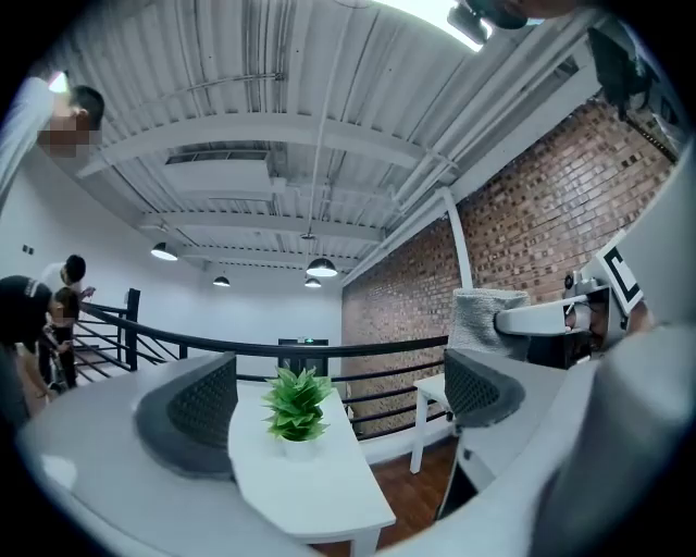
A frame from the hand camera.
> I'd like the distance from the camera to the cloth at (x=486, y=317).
14.1 cm
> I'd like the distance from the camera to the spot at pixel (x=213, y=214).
253.0 cm
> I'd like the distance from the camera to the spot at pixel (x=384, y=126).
134.0 cm
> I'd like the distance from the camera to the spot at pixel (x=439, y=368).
167.0 cm
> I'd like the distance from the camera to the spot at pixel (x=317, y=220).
305.2 cm
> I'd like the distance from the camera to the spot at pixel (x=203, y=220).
245.3 cm
